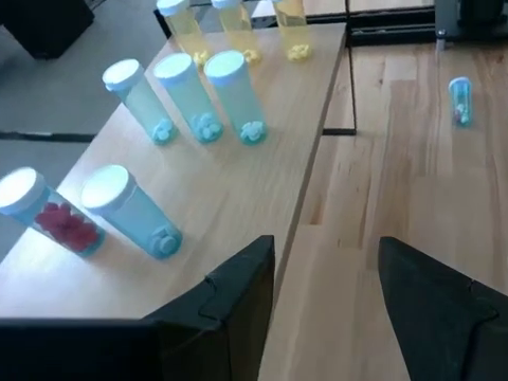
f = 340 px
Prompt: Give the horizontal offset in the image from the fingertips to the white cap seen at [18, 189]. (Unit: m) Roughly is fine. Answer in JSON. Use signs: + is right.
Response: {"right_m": -0.16}

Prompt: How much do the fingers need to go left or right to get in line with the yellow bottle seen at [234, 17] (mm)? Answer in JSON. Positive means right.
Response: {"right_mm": -66}

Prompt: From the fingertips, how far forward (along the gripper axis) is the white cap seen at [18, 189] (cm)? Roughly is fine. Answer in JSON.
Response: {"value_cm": 7}

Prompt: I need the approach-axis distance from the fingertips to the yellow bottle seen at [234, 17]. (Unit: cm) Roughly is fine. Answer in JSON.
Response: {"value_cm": 22}

